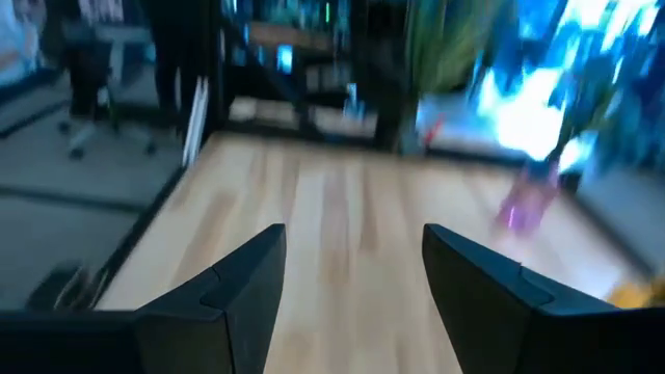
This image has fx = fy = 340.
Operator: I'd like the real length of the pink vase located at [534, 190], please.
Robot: It measures roughly 12.6 centimeters.
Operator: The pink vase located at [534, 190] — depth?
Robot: About 53.6 centimeters.
